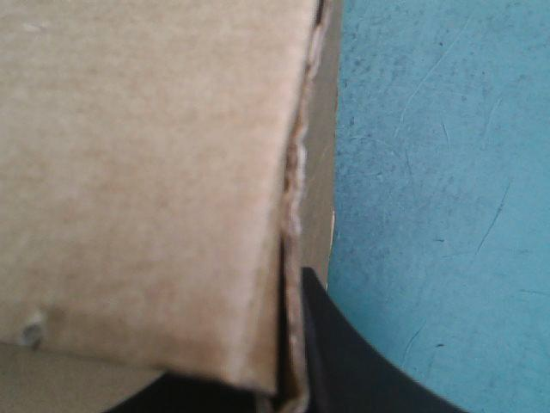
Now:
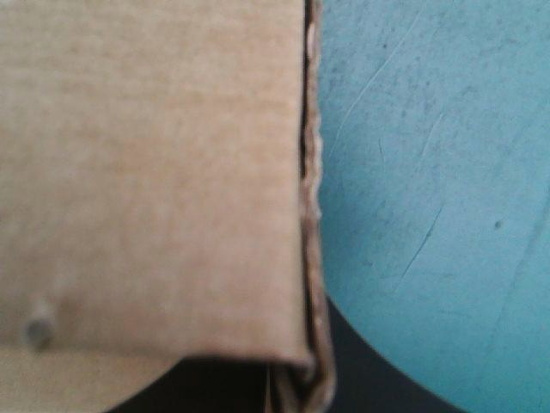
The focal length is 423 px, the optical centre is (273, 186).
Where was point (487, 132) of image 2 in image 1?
[544, 113]
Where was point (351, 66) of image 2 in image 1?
[413, 60]
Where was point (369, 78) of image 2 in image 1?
[430, 70]
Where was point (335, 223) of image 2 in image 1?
[404, 199]
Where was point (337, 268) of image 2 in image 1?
[407, 244]
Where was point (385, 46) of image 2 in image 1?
[441, 43]
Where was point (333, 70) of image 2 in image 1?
[395, 63]
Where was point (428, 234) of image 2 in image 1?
[498, 209]
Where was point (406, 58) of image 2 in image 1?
[462, 53]
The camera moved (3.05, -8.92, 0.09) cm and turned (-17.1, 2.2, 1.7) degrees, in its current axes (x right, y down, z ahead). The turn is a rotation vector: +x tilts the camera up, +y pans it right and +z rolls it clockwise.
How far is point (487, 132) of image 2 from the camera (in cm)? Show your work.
Same point in image 1: (544, 113)
Lens distortion: small
Corrected for the turn = (544, 113) rotated by (17.1, -2.2, -1.7) degrees = (544, -34)
Parallax in y = -34 - 132 = -166 px
Pixels from centre = -34 - 186 = -220 px
Depth = (focal length * move down - pixels from centre * move ahead) / parallax = (423 * (-8.92) - (-220) * 0.09) / (-166) = (-3773.16 - (-19.8)) / (-166) = -3753.36 / (-166) = 22.6 cm
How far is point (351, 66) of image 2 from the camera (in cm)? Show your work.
Same point in image 1: (413, 60)
Lens distortion: small
Corrected for the turn = (413, 60) rotated by (17.1, -2.2, -1.7) degrees = (408, -98)
Parallax in y = -98 - 66 = -164 px
Pixels from centre = -98 - 186 = -284 px
Depth = (focal length * move down - pixels from centre * move ahead) / parallax = (423 * (-8.92) - (-284) * 0.09) / (-164) = (-3773.16 - (-25.56)) / (-164) = -3747.6 / (-164) = 22.9 cm
